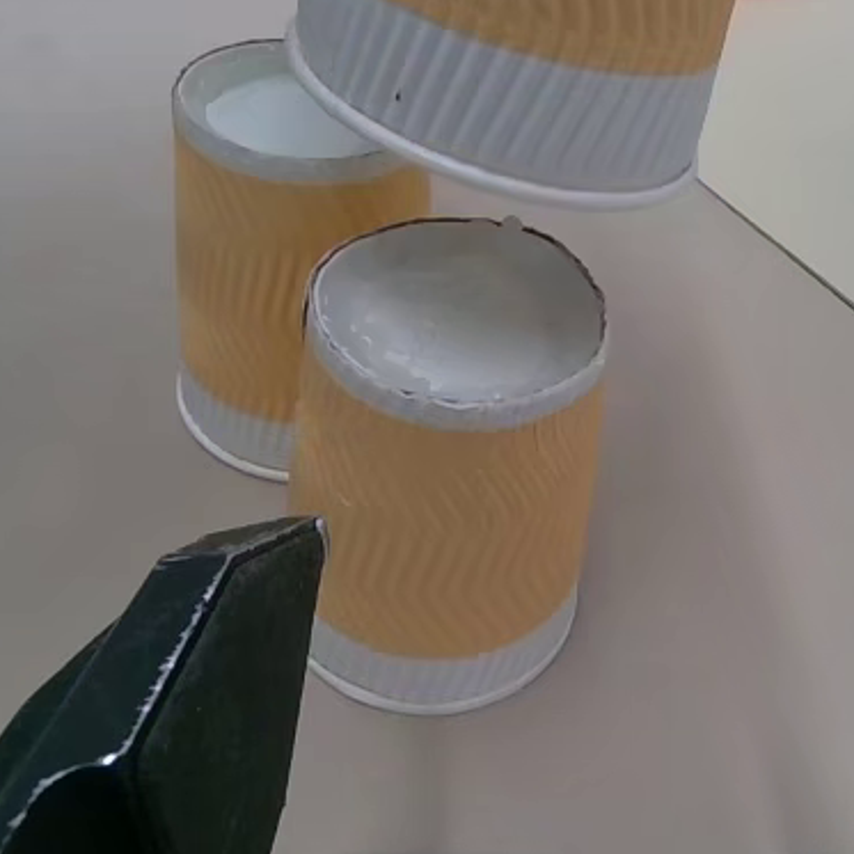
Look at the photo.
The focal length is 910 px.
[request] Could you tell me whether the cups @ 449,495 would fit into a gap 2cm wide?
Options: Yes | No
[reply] No
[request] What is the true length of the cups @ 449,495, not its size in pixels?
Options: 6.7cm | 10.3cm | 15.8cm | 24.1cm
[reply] 10.3cm
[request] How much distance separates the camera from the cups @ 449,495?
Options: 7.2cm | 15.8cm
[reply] 15.8cm
